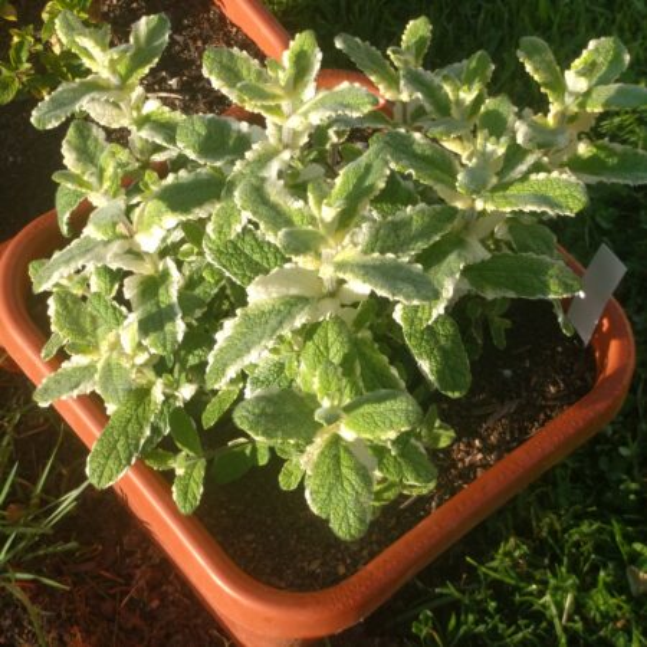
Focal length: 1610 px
How far is the plant tag from where the picture was taken? Tell me briefly.
Answer: About 31 inches from the camera.
How far does the camera sit from the green leaf at <522, 278>? Tell me briefly.
Answer: Somewhere near 28 inches.
